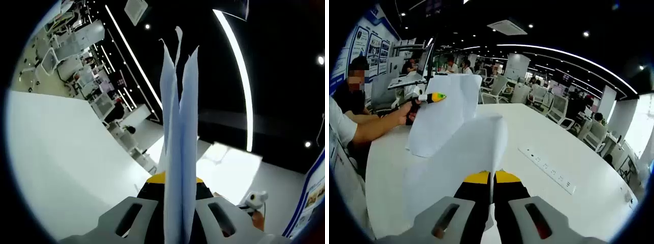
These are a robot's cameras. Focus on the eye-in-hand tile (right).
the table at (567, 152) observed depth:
46.1cm
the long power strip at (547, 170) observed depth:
33.3cm
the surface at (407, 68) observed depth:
216.6cm
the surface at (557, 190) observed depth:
25.3cm
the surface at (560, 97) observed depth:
172.7cm
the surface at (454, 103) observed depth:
34.8cm
